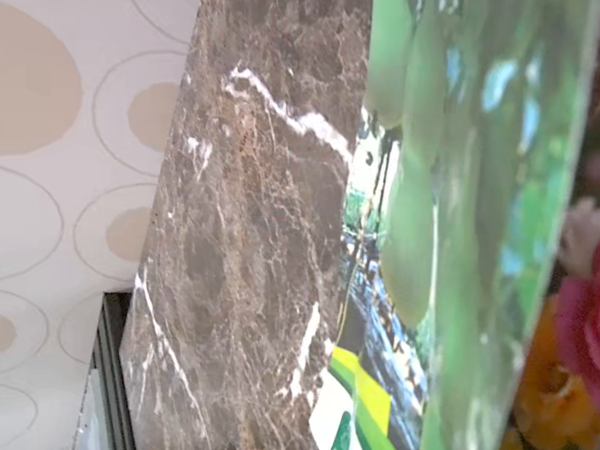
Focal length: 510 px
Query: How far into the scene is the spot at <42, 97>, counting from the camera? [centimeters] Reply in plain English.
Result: Around 42.6 centimetres.
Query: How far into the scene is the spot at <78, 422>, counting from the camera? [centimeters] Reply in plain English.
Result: 63.6 centimetres from the camera.
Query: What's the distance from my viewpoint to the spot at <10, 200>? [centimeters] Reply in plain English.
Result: The camera is 46.3 centimetres from the spot at <10, 200>.
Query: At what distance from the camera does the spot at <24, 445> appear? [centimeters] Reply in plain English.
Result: Approximately 63.0 centimetres.
